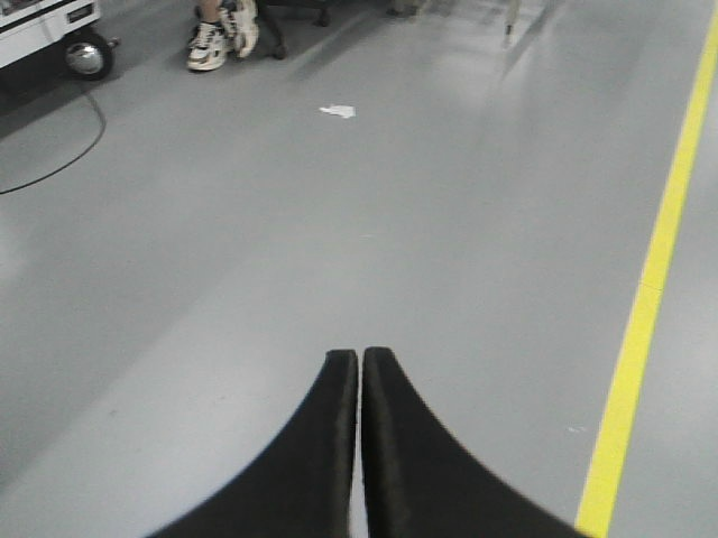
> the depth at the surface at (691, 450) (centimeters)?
114.1
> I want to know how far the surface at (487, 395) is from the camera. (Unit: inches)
48.3
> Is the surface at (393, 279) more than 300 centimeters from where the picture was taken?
nope
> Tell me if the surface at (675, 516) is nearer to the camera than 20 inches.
nope
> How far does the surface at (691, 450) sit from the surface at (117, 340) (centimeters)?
128.3
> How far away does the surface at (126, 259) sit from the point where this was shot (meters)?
1.520
